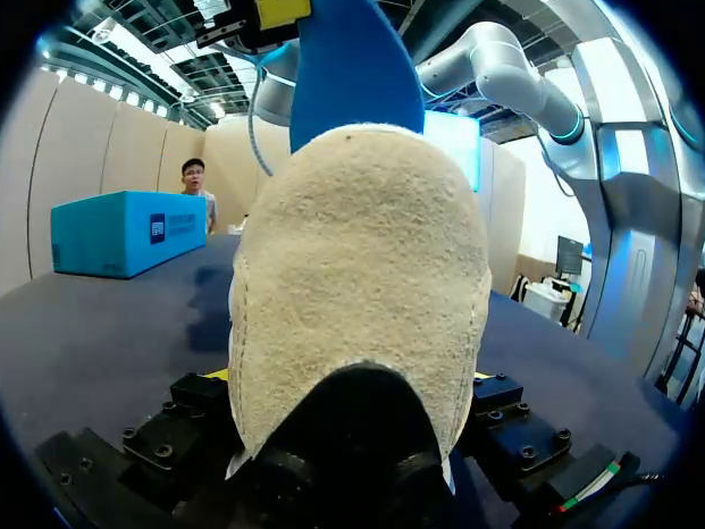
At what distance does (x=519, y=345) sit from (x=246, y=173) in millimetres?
2541

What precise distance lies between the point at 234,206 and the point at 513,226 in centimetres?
316.8

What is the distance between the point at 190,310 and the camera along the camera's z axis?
21.0cm

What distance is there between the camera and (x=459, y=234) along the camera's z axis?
58mm

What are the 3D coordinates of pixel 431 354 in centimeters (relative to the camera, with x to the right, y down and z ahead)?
(1.9, 2.1, 5.2)

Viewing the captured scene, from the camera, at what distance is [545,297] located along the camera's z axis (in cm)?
156.5

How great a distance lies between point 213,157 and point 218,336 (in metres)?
2.754

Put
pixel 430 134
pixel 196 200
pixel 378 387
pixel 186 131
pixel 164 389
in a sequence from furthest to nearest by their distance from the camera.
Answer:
pixel 186 131
pixel 430 134
pixel 196 200
pixel 164 389
pixel 378 387

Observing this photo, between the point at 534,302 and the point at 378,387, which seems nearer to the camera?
the point at 378,387

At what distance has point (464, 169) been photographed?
1676 millimetres

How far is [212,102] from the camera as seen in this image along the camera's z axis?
13.215 ft

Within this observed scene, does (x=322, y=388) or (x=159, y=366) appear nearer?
(x=322, y=388)

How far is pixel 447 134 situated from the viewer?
164.7 centimetres

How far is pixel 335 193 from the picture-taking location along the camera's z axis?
5.5 centimetres

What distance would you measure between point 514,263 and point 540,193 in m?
1.055

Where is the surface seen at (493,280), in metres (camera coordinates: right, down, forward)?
(1.694, 0.185, 2.533)

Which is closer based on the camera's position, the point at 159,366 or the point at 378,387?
the point at 378,387

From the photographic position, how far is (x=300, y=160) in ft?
0.187

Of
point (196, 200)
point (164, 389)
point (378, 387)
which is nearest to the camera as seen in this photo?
point (378, 387)

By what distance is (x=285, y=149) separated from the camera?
2.119 metres

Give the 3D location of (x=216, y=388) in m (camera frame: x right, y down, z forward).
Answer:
(-0.045, 0.041, 0.063)

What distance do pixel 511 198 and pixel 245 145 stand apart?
302.9 cm

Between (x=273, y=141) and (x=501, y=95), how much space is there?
2.297 meters
